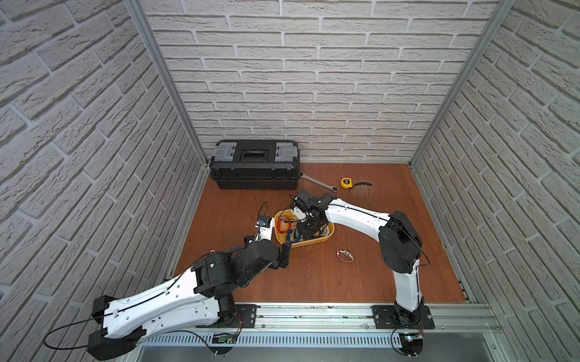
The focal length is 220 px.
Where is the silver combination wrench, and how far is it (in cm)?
(334, 189), 111.0 cm
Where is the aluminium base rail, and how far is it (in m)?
(480, 318), 0.771 m
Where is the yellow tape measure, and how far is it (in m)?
(346, 182), 1.109 m
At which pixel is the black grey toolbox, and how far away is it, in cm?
(259, 164), 97.6 cm
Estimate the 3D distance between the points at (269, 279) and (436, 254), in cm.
68.4
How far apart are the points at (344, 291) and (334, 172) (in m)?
0.598
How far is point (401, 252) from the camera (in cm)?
50.5
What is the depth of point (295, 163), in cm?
99.9
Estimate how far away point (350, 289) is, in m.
0.816
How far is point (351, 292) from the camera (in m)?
0.813
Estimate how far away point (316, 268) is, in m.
0.869
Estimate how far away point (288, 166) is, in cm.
98.0
